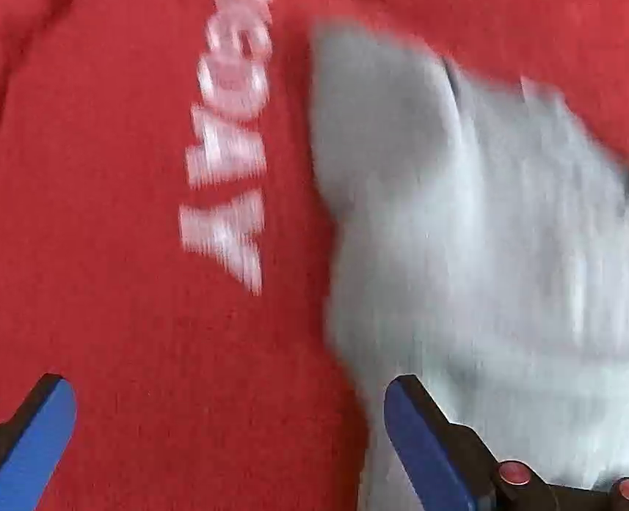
Less than 10 centimeters between the lens and the red cushion located at <78, 234>? Yes or no?
No.
which one is more distant the surface at <271, 186> or the plush red sofa cover located at <93, 314>
Reply in plain English.
Of the surface at <271, 186> and the plush red sofa cover located at <93, 314>, the more remote from the camera is the surface at <271, 186>.
How much more distant from the viewpoint is the surface at <164, 245> than the surface at <549, 493>, in centimetres? Reply in plain English.
In this image, the surface at <164, 245> is behind the surface at <549, 493> by roughly 10.2 centimeters.
